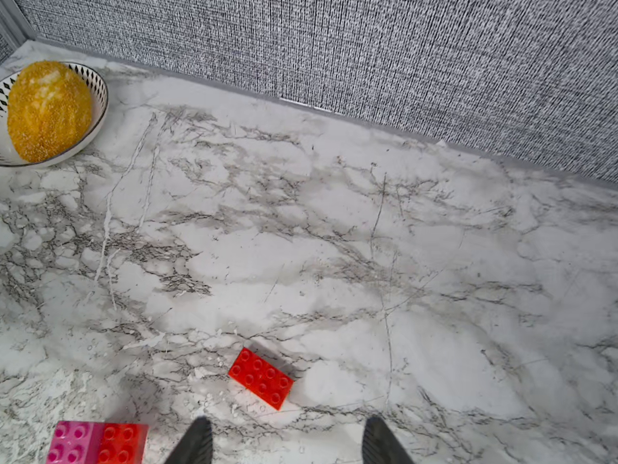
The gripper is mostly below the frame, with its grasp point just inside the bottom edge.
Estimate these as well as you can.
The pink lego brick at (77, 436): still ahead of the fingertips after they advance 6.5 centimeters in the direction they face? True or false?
True.
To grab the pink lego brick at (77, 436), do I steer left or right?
Left.
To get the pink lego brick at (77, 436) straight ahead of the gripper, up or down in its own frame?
Down.
